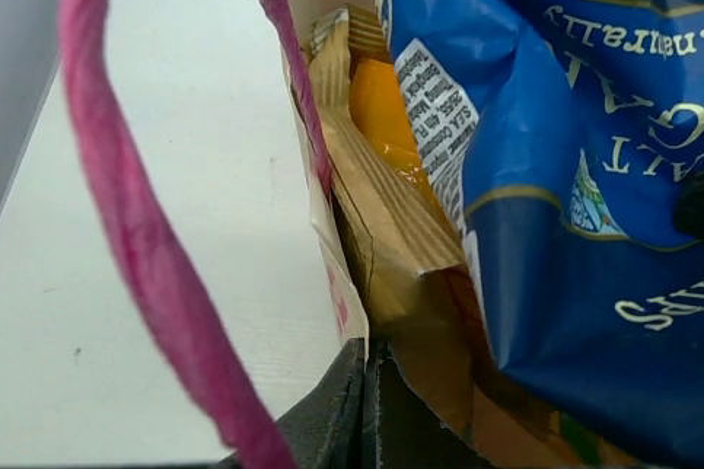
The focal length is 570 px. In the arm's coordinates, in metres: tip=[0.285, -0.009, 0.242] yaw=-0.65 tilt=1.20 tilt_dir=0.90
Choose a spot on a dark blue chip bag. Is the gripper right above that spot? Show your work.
Dark blue chip bag: at (592, 50)
Going straight down, the gripper lands at: (363, 418)
Offset right in the image: about 0.043 m
Offset up in the image: about 0.050 m
Image right, in the arm's axes = (cos(yaw), sin(yaw)) = (cos(-0.65), sin(-0.65)) = (0.796, -0.605)
Image up, in the arm's axes = (-sin(yaw), cos(yaw)) = (0.605, 0.796)
Move = offset right * image right + offset up * image up = 0.043 * (0.796, -0.605) + 0.050 * (0.605, 0.796) = (0.064, 0.014) m
New position = tip + move = (0.285, -0.009) + (0.064, 0.014) = (0.349, 0.005) m
Distance to move = sqrt(0.064^2 + 0.014^2) = 0.066 m
Lined up (within 0.02 m)? 0.066 >= 0.02, so no
